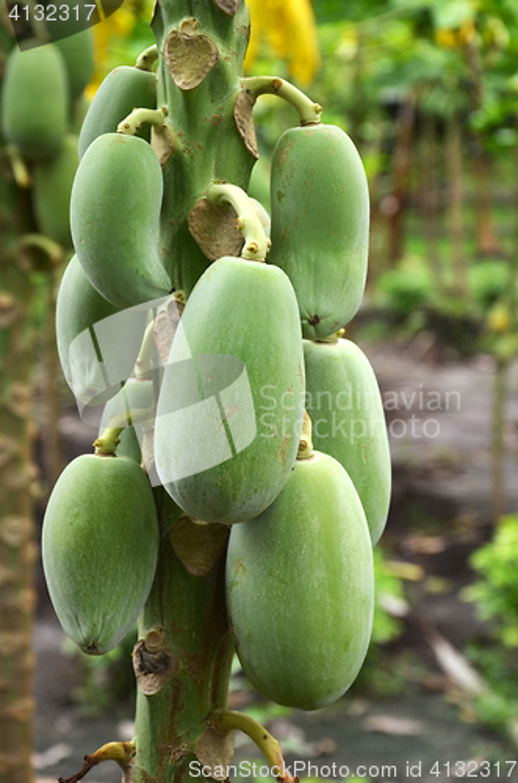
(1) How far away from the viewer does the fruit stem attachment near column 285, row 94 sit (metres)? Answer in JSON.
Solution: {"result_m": 0.981}
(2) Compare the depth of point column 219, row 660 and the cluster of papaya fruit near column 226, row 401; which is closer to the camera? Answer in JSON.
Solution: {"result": "cluster of papaya fruit near column 226, row 401"}
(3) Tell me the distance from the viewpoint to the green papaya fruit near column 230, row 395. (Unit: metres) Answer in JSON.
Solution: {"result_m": 0.876}
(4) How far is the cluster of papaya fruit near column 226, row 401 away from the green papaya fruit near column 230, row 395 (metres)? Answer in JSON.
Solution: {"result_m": 0.006}
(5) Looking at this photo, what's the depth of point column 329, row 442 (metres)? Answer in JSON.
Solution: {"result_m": 1.032}
